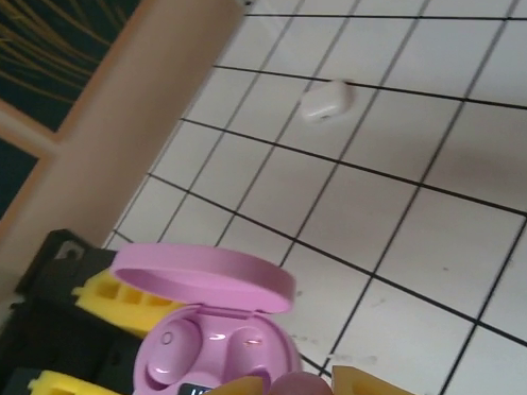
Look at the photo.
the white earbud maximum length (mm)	68
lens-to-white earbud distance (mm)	487
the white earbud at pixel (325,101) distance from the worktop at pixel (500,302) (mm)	290
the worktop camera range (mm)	334
